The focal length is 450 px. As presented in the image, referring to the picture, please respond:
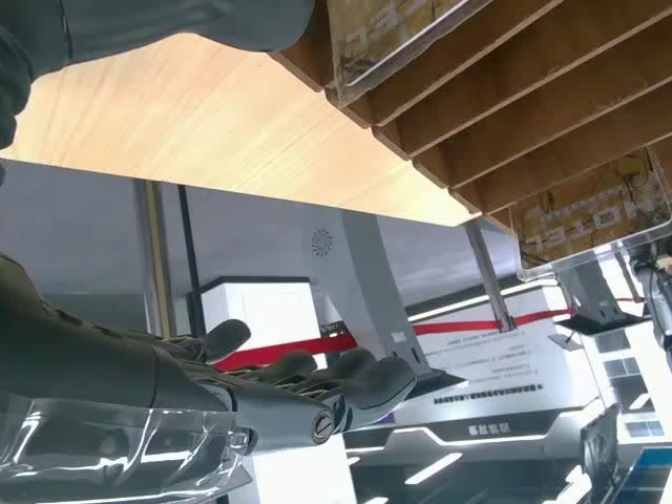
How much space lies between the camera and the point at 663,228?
0.544ft

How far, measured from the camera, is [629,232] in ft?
0.56

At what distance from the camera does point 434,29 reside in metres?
0.11

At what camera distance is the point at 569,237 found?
0.617 ft

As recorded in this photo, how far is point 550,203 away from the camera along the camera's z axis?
202 mm

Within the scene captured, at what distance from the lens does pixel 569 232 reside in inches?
7.44

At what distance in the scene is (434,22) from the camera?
0.355 ft

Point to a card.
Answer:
[594,209]
